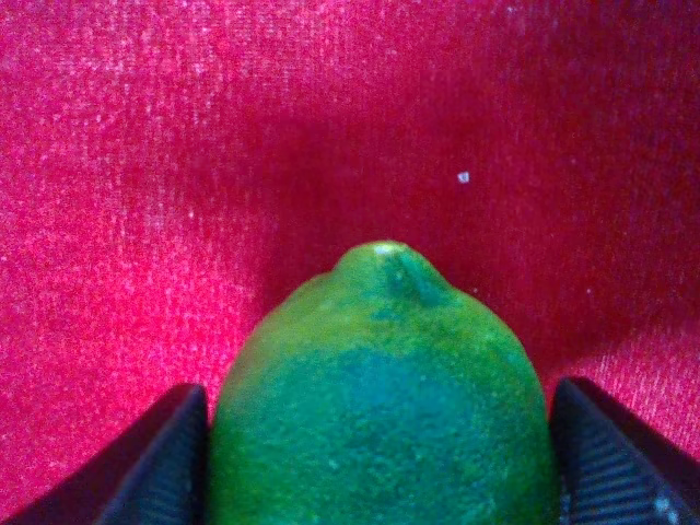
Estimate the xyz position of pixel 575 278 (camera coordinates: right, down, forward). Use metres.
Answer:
(0.046, 0.004, 0.134)

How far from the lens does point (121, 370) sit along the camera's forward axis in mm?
161

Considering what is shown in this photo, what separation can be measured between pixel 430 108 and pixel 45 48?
0.259ft

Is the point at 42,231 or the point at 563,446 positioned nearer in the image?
the point at 563,446

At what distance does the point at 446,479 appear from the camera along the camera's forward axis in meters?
0.091

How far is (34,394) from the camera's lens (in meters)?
0.169

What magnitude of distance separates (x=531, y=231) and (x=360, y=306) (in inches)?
1.80

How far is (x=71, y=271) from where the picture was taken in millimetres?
154

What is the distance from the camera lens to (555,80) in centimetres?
12.3

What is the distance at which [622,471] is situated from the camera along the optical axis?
3.55 inches

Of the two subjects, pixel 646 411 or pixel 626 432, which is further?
pixel 646 411

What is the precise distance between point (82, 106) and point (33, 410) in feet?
0.266

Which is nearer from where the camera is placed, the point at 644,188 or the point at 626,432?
the point at 626,432

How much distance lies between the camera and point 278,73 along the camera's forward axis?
13.0 centimetres

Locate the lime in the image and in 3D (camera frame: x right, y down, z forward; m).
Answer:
(377,410), at (0.004, 0.021, 0.092)

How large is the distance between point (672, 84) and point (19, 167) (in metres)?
0.133

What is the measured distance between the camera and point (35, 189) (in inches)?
5.82

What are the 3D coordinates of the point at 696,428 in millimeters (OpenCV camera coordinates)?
(73, 36, 142)
